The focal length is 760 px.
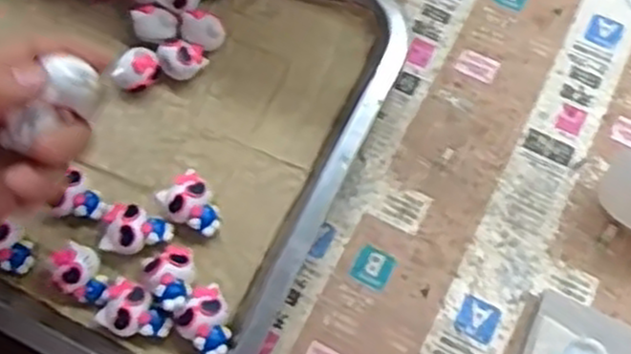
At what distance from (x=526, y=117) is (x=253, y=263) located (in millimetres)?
172

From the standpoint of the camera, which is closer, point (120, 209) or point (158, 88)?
point (120, 209)

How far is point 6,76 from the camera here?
0.988 ft

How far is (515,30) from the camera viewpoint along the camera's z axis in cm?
44.1

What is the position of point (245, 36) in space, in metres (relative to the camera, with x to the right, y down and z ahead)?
(-0.042, -0.084, 0.447)

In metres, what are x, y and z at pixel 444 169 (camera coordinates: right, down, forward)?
(0.071, -0.005, 0.416)

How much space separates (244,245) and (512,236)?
143mm

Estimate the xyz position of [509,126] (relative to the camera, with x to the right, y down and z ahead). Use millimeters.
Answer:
(109, -29, 422)

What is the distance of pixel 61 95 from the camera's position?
1.027 feet

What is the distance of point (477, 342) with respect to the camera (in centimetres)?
38.6

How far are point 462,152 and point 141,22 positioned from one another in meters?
0.199

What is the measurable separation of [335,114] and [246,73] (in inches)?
2.31

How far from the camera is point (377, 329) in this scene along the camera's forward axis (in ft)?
1.288

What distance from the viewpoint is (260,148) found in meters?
0.424

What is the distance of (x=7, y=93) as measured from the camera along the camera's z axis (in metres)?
0.300

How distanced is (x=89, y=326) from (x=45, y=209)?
70mm

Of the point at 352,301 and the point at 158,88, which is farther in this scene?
the point at 158,88

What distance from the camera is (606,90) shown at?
427 millimetres

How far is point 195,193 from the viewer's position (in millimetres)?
397

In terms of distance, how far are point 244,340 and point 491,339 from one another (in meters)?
0.124
